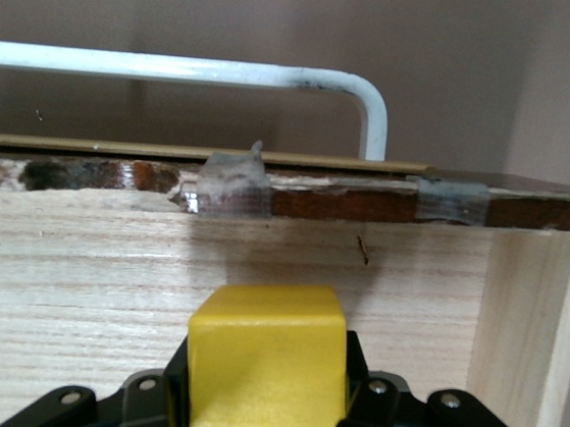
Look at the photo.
range to the yellow block @ (263, 320) ... 0.13 m
deeper of the surface at (3, 327) and the surface at (339, 179) ... the surface at (3, 327)
real distance the yellow block @ (263, 320) to the surface at (304, 42) ... 0.19 m
sensor-to-surface at (454, 48) distance ... 0.26 m
distance from the surface at (565, 381) to the surface at (454, 48) ... 0.20 m
farther from camera (the surface at (449, 41) vs the surface at (13, 208)) ... the surface at (449, 41)
